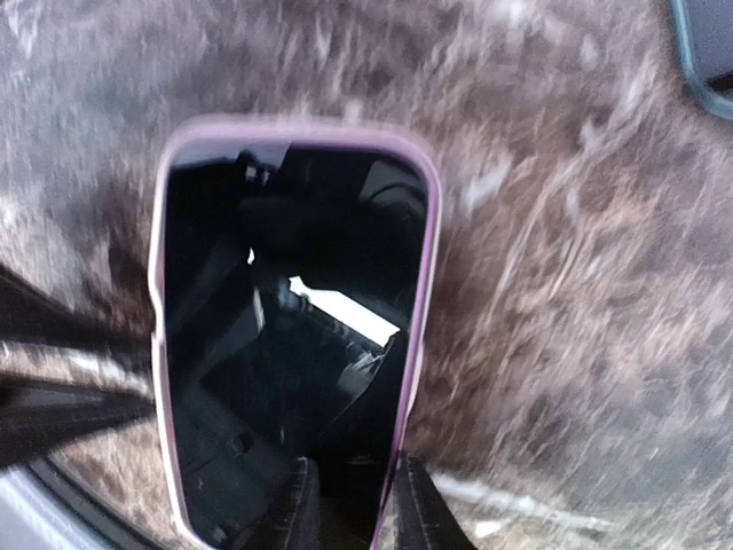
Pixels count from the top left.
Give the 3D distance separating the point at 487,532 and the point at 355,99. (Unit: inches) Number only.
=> 5.5
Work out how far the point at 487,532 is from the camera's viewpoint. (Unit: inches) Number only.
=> 4.3
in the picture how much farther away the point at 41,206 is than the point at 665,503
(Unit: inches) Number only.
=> 1.2
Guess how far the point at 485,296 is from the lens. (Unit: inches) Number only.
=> 3.8
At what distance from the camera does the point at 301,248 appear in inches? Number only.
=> 3.9
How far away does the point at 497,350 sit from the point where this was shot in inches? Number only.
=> 3.9
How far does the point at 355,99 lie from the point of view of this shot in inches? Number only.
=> 3.7
